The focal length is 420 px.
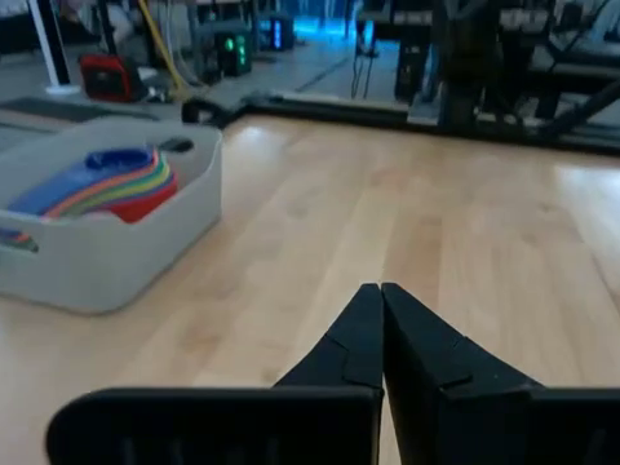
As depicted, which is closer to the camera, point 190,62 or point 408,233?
point 408,233

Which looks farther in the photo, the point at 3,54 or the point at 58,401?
the point at 3,54

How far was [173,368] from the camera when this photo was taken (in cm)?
26.6

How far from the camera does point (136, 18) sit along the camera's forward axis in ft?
11.874

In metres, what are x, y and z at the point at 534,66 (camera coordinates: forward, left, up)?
(0.919, -0.514, 0.381)

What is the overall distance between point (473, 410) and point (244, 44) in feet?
14.351

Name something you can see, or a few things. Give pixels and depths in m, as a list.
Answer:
- measuring cups (100, 187): 0.324 m
- basket (92, 252): 0.276 m

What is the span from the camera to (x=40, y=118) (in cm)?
300.5

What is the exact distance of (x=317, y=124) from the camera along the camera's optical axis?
2.306ft

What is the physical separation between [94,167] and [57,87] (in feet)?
13.306

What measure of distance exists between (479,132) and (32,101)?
3711 millimetres

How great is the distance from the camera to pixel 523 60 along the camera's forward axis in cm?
92.4

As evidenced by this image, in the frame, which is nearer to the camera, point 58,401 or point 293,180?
point 58,401

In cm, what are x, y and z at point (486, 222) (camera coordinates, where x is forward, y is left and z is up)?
(42.6, -18.5, 1.0)

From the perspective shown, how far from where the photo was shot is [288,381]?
0.061 m

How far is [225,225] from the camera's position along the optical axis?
0.418 meters

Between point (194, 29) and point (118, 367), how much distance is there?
3.987 m

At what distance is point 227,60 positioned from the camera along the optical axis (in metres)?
3.930
